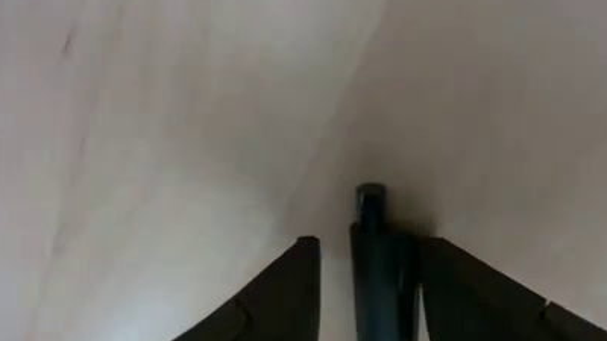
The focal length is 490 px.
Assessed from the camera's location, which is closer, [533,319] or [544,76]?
[533,319]

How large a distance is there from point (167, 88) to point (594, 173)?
3.54 inches

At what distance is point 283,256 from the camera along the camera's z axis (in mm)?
91

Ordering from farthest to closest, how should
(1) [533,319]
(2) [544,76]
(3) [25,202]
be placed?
(3) [25,202] → (2) [544,76] → (1) [533,319]

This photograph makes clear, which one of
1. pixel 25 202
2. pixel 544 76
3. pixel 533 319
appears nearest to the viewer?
pixel 533 319

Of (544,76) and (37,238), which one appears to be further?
(37,238)

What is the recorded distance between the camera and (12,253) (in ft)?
0.408

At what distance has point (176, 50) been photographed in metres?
0.101

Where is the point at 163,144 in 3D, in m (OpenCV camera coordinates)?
(-0.031, -0.006, 0.109)

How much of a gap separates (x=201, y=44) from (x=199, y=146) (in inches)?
0.86

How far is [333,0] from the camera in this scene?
9.4cm

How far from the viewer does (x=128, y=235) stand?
118 mm

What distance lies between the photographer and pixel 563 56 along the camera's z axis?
92 millimetres

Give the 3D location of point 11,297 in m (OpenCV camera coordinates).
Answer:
(-0.077, 0.034, 0.130)

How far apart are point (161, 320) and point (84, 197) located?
0.121ft

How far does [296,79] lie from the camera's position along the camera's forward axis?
100 mm

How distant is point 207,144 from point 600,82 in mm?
80

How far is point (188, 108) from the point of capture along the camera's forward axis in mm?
105

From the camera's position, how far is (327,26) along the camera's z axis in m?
0.096

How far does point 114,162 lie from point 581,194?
10.2 cm

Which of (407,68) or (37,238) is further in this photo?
(37,238)

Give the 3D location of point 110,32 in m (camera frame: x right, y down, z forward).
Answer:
(-0.040, -0.028, 0.101)

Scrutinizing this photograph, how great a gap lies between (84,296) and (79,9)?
0.071 metres
